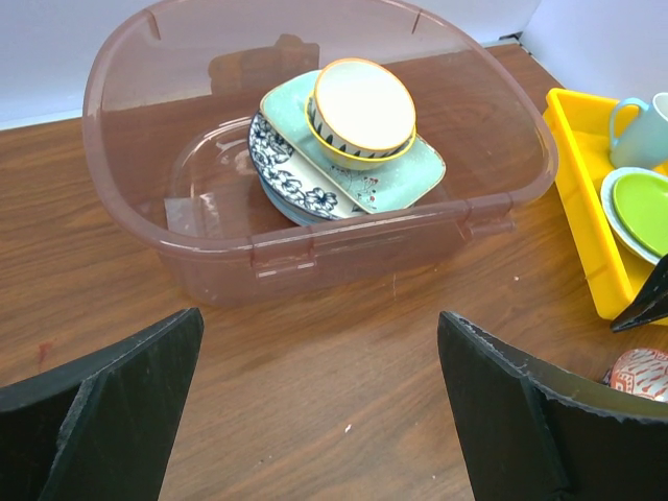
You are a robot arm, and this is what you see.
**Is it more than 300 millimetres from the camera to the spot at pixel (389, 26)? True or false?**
True.

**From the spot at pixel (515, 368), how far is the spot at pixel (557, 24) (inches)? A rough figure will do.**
36

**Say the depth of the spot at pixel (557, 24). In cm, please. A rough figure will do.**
78

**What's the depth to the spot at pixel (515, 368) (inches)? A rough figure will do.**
4

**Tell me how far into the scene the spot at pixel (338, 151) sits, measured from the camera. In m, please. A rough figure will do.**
0.41

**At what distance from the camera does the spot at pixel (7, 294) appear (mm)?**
382

